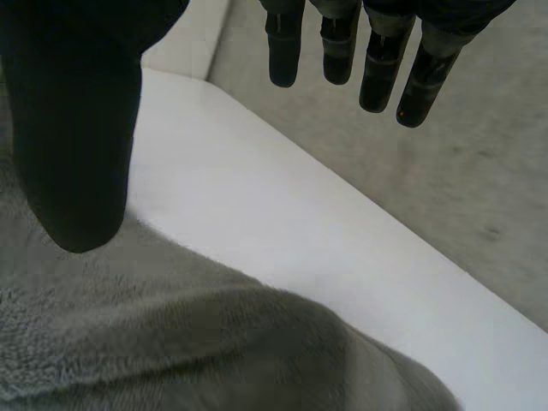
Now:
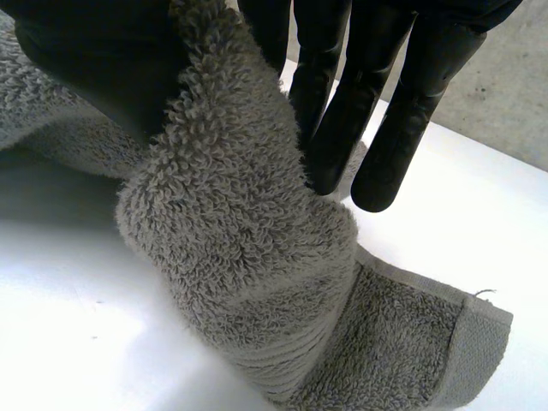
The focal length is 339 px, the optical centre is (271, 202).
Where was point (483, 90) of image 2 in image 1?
[493, 231]
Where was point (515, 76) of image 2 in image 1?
[528, 226]
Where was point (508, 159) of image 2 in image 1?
[512, 314]
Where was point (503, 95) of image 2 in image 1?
[514, 242]
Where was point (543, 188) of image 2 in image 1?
out of view
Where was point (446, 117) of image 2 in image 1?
[451, 249]
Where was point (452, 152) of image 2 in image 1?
[447, 293]
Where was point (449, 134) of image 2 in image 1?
[451, 269]
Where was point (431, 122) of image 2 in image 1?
[435, 249]
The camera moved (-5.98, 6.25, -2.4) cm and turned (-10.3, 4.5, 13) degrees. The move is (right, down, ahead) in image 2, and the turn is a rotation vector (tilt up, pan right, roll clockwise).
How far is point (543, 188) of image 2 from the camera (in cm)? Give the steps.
In image 1: out of view, so can't triangulate
Depth ~ 48.5 cm
